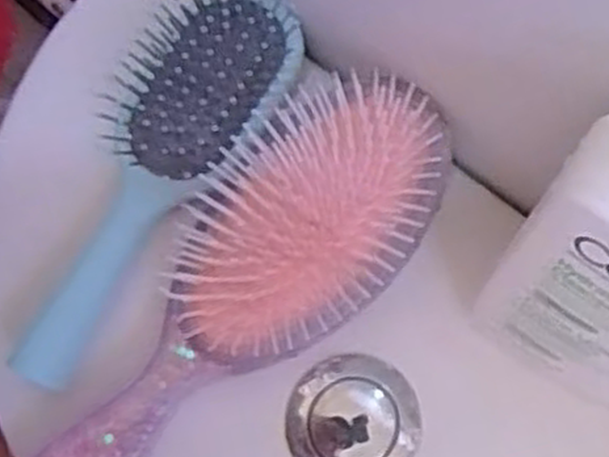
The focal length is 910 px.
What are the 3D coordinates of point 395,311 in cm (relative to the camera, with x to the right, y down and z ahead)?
(3.5, 3.1, 33.9)

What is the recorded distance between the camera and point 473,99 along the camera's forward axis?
61.3cm

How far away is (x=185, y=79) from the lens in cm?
33.3

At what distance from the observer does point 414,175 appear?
31.7cm

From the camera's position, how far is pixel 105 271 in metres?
0.34

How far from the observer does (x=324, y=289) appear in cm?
31.4

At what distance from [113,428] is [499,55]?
37.5 centimetres

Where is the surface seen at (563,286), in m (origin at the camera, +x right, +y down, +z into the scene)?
(0.076, 0.017, 0.260)

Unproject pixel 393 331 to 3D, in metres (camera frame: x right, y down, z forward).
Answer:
(0.033, 0.038, 0.338)

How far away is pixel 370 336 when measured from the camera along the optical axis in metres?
0.34

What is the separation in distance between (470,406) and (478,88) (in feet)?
1.06

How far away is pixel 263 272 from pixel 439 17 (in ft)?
1.01

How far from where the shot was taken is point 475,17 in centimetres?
57.1

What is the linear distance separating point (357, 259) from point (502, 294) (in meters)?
0.05

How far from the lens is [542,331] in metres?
0.29

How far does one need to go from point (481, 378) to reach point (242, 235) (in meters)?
0.10

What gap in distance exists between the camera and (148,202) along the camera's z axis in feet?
1.12

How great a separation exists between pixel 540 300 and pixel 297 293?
3.34 inches
